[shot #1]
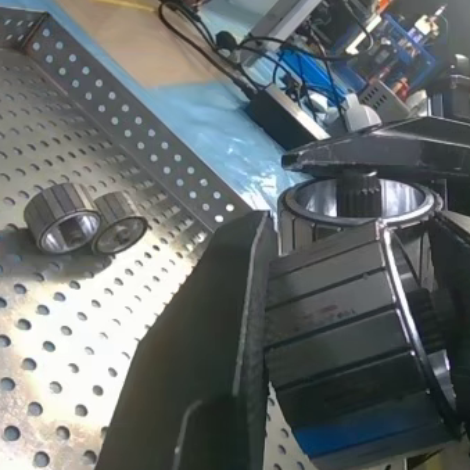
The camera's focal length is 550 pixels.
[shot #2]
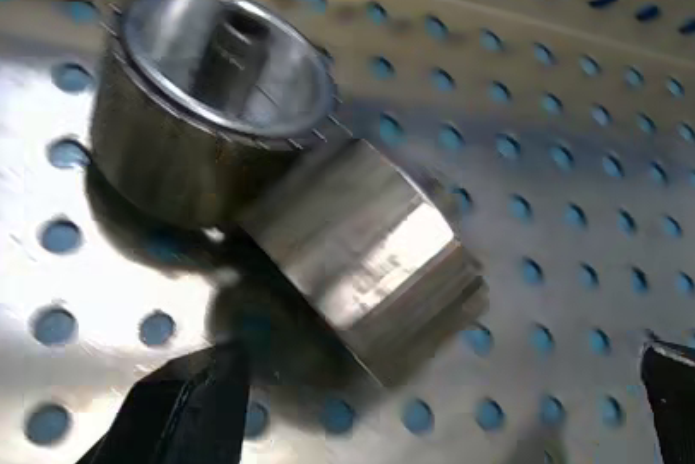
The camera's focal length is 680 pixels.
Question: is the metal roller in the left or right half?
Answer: left

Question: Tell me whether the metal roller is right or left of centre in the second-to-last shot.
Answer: left

